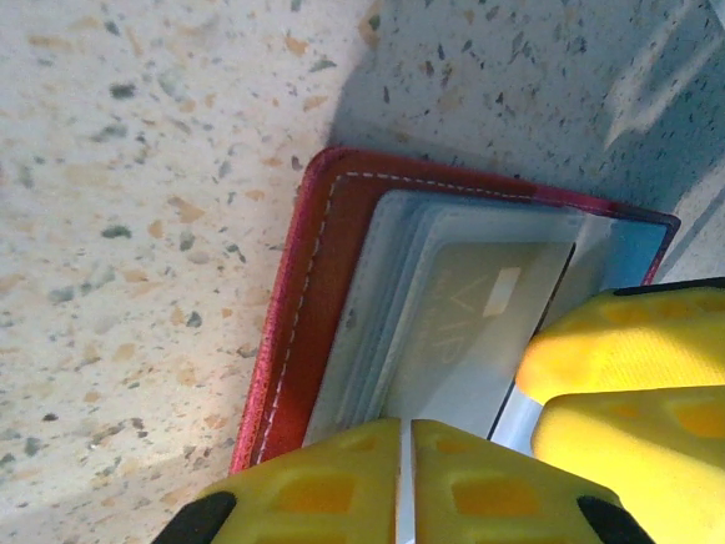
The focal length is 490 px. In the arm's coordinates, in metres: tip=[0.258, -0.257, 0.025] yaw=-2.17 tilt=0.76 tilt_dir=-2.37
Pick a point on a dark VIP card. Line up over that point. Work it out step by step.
Dark VIP card: at (487, 305)
Going straight down, the gripper lands at: (356, 398)
Gap right in the picture ~ 0.026 m
Gap up in the picture ~ 0.017 m
Picture right, in the arm's axes = (cos(yaw), sin(yaw)) = (cos(-2.17), sin(-2.17)) = (-0.564, -0.826)
Picture up, in the arm's axes = (-sin(yaw), cos(yaw)) = (0.826, -0.564)
Move = gap right * picture right + gap up * picture up = 0.026 * (-0.564, -0.826) + 0.017 * (0.826, -0.564) = (-0.001, -0.031) m
Target = tip + move = (0.258, -0.257) + (-0.001, -0.031) = (0.257, -0.288) m
Distance to move = sqrt((-0.001)**2 + (-0.031)**2) = 0.031 m
Lined up already (within 0.02 m)? 0.031 >= 0.02, so no
